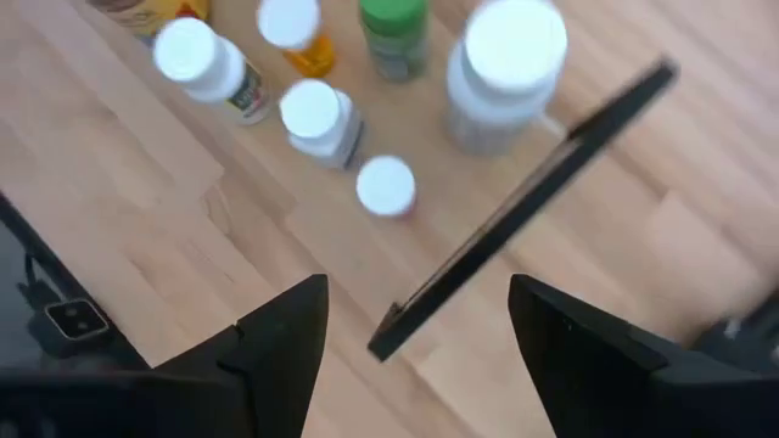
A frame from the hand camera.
Which edge should a side-to-side scan start from, left or right, if the orange bottle seen at (309, 60) is meant to come ahead of the large white cap seen at (515, 32)?
=> left
In a depth visualization where nearer surfaces are drawn brighter, which would appear darker, the white bottle seen at (506, 59) or the orange bottle seen at (309, 60)?
=> the orange bottle
Is it false that the large white cap seen at (515, 32) sits right of the photo's centre?
=> no
If the camera's far clipping plane were pulled steadily inward, which of the large white cap seen at (515, 32) or the orange bottle seen at (309, 60) would get clipped first?
=> the orange bottle
If the picture were rotated 90 degrees to the left, would the white bottle seen at (506, 59) sit above or below the orange bottle seen at (309, 60)?
=> above
